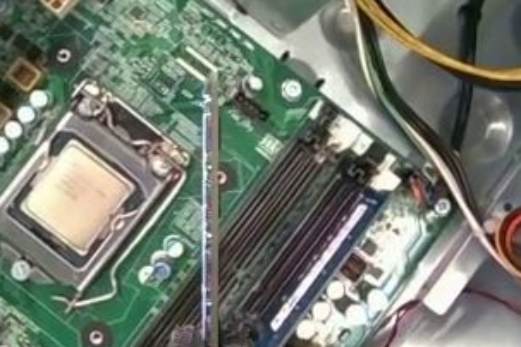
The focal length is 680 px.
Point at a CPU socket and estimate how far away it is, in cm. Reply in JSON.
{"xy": [100, 179], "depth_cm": 25.1}
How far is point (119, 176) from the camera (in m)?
0.253
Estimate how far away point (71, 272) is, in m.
0.249
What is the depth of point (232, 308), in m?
0.250
